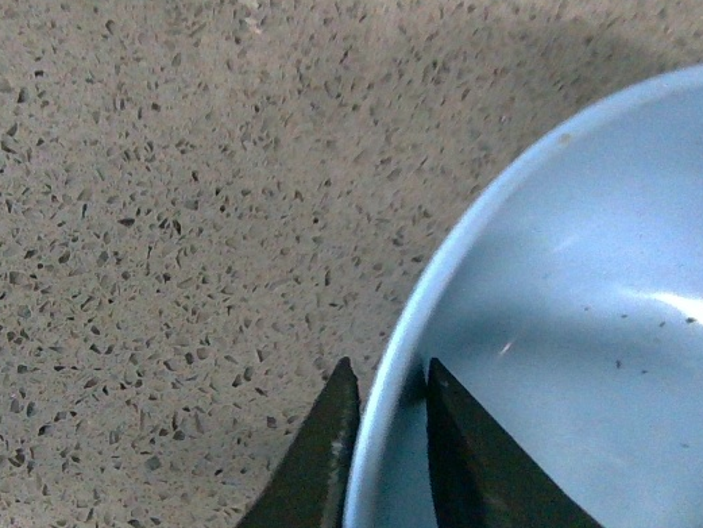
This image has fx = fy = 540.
Query: what depth is the point at [285, 76] at
(A) 22.5 cm (B) 7.7 cm (C) 13.2 cm (D) 38.4 cm
Result: (C) 13.2 cm
Query: Say which is more distant from the camera: the point at [437, 264] or the point at [536, 97].
(A) the point at [536, 97] (B) the point at [437, 264]
Result: (A) the point at [536, 97]
Query: Between the point at [177, 320] and the point at [536, 97], what's the distance?
(A) 15.5 cm (B) 10.3 cm
Result: (B) 10.3 cm
Query: What's the z-distance of the point at [606, 346] from the camera?
(A) 17.8 cm (B) 12.0 cm
Result: (B) 12.0 cm
Query: Work out how far the point at [30, 223] is from the point at [437, 264].
(A) 6.1 cm (B) 2.4 cm (C) 3.8 cm (D) 9.8 cm
Result: (D) 9.8 cm
Query: Estimate the true distance between the point at [606, 346] and the point at [226, 2].
(A) 12.2 cm (B) 7.9 cm
Result: (A) 12.2 cm
Query: The point at [30, 223]: less than 8 cm from camera?
(A) Yes (B) No
Result: (B) No
Query: How far is the point at [177, 320] from me, looking through this camera?
(A) 12.0 cm (B) 7.0 cm
Result: (A) 12.0 cm
